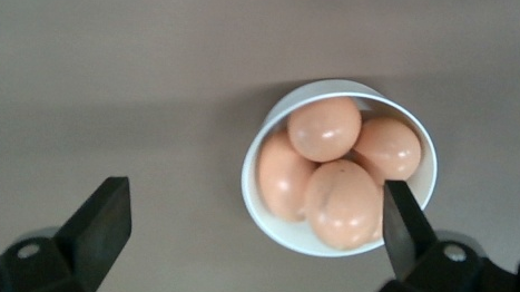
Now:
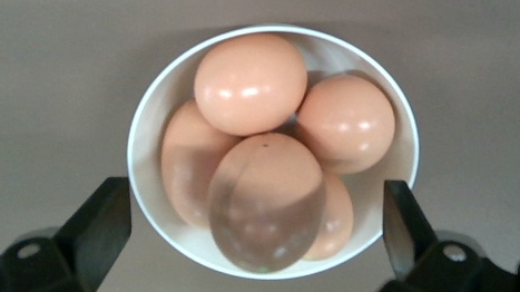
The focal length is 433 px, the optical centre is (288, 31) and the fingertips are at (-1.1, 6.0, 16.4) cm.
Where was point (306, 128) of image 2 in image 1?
[363, 155]
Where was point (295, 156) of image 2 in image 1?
[361, 177]
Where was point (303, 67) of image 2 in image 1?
[358, 113]
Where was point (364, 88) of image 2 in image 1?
[400, 128]
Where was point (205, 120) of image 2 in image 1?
[295, 151]
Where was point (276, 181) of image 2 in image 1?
[352, 194]
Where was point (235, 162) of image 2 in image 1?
[325, 182]
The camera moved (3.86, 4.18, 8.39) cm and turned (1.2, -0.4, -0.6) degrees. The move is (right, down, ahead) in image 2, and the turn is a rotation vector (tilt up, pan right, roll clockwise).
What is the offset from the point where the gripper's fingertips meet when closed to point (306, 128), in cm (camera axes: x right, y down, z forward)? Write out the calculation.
Same point in image 1: (363, 155)
Lens distortion: small
Without the rotation = (363, 155) rotated by (-1.2, 0.4, 0.6) degrees = (365, 166)
Disparity in x = 365 - 306 = 59 px
Pixels from centre = 365 - 288 = 77 px
Depth = (focal length * move right - pixels from centre * move ahead) / disparity = (433 * 3.86 - 77 * 8.39) / 59 = (1671.38 - 646.03) / 59 = 1025.35 / 59 = 17.4 cm
Right of the camera = (x - centre x) * depth / focal length = (306 - 288) * 17.4 / 433 = 0.7 cm
Down from the camera = (y - centre y) * depth / focal length = (128 - 31) * 17.4 / 433 = 3.9 cm
Offset = (right, down, depth) - fingertips = (0.7, 3.9, 17.4) - (-1.1, 6.0, 16.4) = (1.8, -2.1, 1.0) cm
Between the fingers? no
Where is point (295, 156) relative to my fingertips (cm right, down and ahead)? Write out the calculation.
Same point in image 1: (361, 177)
Lens distortion: small
Without the rotation = (361, 177) rotated by (-1.2, 0.4, 0.6) degrees = (363, 188)
Disparity in x = 363 - 295 = 68 px
Pixels from centre = 363 - 288 = 75 px
Depth = (focal length * move right - pixels from centre * move ahead) / disparity = (433 * 3.86 - 75 * 8.39) / 68 = (1671.38 - 629.25) / 68 = 1042.13 / 68 = 15.3 cm
Right of the camera = (x - centre x) * depth / focal length = (295 - 288) * 15.3 / 433 = 0.2 cm
Down from the camera = (y - centre y) * depth / focal length = (156 - 31) * 15.3 / 433 = 4.4 cm
Offset = (right, down, depth) - fingertips = (0.2, 4.4, 15.3) - (-1.1, 6.0, 16.4) = (1.3, -1.6, -1.1) cm
Between the fingers? maybe
